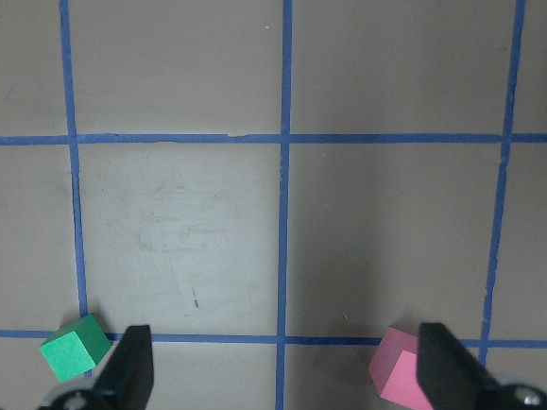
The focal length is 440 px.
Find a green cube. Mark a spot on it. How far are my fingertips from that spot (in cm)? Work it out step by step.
Where the fingertips would meet: pixel (284, 332), depth ≈ 15.9 cm
Green cube: pixel (77, 347), depth ≈ 49.4 cm
Forward = object depth - fingertip depth = 49.4 - 15.9 = 33.5 cm
Right of the fingertips ≈ -20.7 cm
Down from the fingertips ≈ 9.8 cm
Distance = √(forward² + right² + down²) = √(33.5² + (-20.7)² + 9.8²) = 40.6 cm
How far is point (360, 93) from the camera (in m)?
0.478
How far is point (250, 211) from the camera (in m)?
0.506
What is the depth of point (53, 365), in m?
0.499
